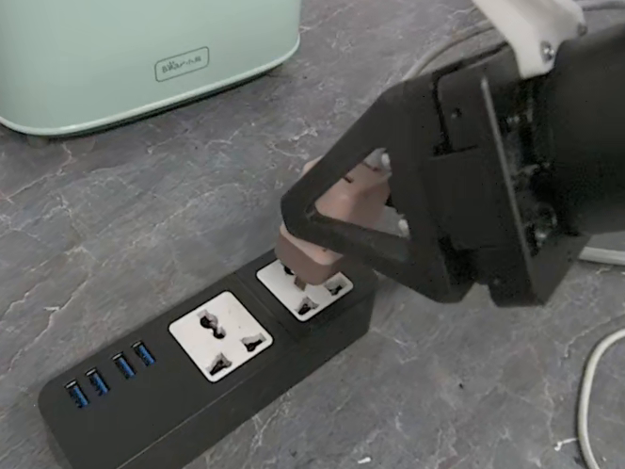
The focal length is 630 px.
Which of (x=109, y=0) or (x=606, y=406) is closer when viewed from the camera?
(x=606, y=406)

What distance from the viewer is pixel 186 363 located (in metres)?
0.261

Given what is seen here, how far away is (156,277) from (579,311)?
22.1cm

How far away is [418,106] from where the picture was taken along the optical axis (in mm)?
190

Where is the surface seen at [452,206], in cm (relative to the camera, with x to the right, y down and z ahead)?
(3.9, -0.7, 19.1)

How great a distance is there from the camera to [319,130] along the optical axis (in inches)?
17.09

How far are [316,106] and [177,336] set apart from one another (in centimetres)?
23.1

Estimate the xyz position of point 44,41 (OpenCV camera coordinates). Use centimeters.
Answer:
(-15.1, -10.0, 33.7)

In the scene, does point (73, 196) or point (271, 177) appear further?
point (271, 177)

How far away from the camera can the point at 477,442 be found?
0.289 metres

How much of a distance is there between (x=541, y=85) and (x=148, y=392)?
17.5 centimetres

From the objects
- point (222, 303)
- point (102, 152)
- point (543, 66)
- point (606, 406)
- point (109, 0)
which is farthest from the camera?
point (102, 152)

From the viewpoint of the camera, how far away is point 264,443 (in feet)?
0.899

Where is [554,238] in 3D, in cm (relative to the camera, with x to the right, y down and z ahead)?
(7.0, 0.1, 19.8)

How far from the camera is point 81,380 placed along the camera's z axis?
0.814 ft

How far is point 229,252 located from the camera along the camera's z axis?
1.139ft

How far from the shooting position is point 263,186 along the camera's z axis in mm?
388

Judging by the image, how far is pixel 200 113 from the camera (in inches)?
17.08

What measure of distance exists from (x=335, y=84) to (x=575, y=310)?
0.224 meters

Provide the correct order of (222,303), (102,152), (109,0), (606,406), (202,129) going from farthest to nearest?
(202,129)
(102,152)
(109,0)
(606,406)
(222,303)

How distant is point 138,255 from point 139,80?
112 mm

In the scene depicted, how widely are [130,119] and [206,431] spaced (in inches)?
8.58
